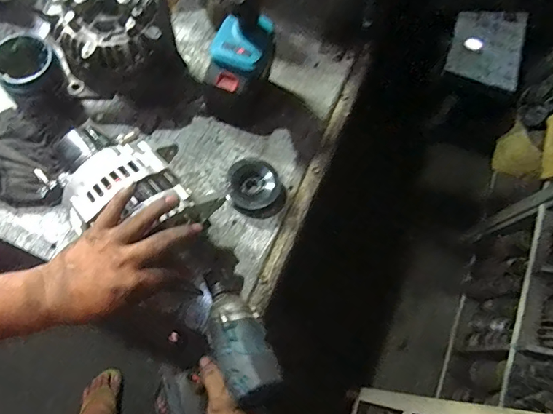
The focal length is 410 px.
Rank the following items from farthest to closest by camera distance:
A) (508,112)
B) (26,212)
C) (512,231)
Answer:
(508,112), (512,231), (26,212)

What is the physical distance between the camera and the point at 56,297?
38.5 centimetres

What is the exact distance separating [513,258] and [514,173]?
36.3 centimetres

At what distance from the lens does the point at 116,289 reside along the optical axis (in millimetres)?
401

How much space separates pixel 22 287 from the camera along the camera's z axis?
37.6 centimetres

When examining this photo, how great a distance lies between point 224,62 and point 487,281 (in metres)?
1.196

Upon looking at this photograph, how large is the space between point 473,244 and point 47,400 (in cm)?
153.0

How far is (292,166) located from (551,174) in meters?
0.950

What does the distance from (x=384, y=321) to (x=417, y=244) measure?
326 mm

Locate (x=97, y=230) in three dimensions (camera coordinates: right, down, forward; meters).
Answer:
(-0.190, 0.024, 0.416)

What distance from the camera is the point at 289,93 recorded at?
708 millimetres

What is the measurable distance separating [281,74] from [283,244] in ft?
0.973

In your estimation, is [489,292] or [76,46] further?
[489,292]

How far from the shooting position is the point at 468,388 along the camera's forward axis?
125.5 centimetres

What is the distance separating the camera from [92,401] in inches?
47.96

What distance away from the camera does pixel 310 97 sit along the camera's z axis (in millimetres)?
710

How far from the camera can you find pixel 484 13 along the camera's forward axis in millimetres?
1401

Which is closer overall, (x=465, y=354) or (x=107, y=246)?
(x=107, y=246)

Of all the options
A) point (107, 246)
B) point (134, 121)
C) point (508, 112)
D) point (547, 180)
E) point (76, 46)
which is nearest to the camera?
point (107, 246)

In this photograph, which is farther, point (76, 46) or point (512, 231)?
point (512, 231)

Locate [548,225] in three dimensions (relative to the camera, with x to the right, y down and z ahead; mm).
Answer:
(702, 50, 1189)

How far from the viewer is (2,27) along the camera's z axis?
67.5cm

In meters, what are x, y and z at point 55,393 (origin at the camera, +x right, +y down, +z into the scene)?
(-0.751, 0.633, 1.305)
